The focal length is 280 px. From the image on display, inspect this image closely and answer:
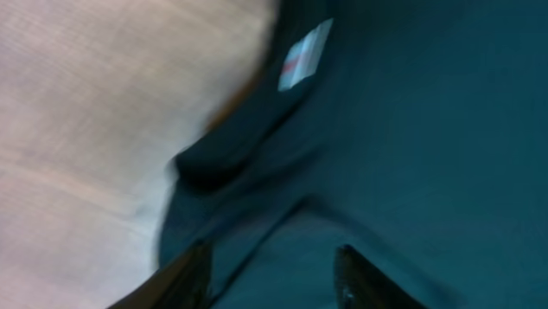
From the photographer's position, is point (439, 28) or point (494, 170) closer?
point (439, 28)

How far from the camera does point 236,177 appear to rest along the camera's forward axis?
0.19 metres

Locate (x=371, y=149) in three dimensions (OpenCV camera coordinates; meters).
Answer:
(0.062, -0.003, 0.179)

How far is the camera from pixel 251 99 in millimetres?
178

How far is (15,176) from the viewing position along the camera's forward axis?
0.705 ft

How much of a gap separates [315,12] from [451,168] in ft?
0.42

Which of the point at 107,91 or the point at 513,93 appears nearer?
the point at 513,93

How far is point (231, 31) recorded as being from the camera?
164 mm

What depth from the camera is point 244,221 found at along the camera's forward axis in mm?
205

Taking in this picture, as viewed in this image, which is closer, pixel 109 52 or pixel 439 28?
pixel 439 28

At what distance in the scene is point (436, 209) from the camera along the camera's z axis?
0.19m

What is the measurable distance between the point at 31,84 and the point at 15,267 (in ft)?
0.57

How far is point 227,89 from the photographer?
0.18 meters

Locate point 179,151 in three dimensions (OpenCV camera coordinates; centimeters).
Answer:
(-6.6, -0.2, 19.5)

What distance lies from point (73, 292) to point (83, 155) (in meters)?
0.14

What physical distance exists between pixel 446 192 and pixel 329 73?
112 mm

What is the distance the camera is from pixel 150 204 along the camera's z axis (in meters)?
0.21

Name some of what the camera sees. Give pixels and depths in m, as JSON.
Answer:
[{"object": "white tag", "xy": [305, 55], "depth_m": 0.164}]
